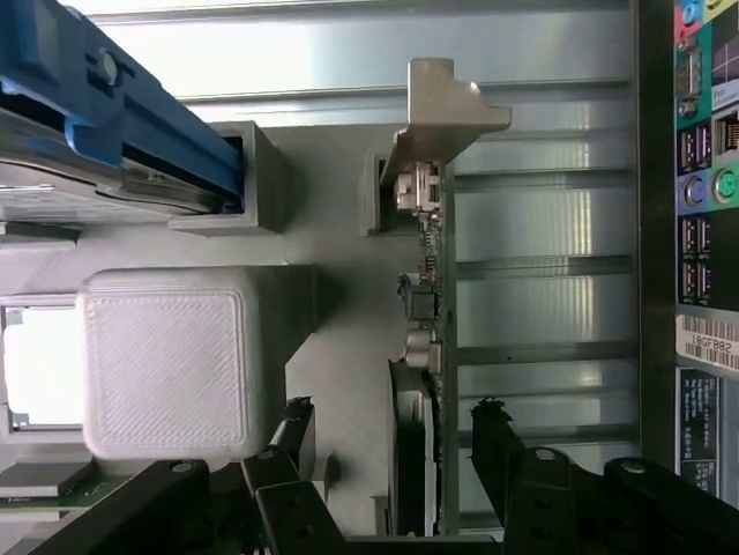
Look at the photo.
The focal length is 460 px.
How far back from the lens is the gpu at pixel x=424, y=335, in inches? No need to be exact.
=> 5 in
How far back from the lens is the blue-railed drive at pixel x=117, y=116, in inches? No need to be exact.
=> 3 in
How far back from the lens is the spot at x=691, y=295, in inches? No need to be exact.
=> 7 in
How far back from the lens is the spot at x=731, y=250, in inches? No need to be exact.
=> 6 in
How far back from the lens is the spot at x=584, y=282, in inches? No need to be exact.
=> 8 in
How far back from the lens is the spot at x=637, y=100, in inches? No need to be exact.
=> 7 in
